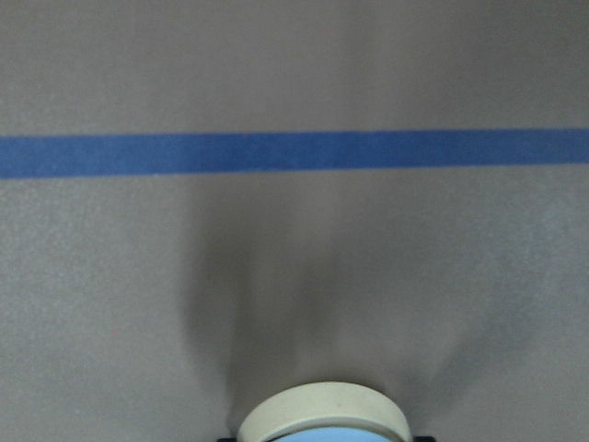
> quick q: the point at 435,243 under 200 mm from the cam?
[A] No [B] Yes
[B]
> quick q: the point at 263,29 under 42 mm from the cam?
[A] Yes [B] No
[B]
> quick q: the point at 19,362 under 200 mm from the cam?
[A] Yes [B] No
[A]
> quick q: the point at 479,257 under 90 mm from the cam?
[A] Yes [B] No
[B]
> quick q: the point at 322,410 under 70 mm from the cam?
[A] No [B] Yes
[A]
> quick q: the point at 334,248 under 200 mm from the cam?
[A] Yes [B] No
[A]
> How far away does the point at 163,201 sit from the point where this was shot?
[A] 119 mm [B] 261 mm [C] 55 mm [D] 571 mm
[A]
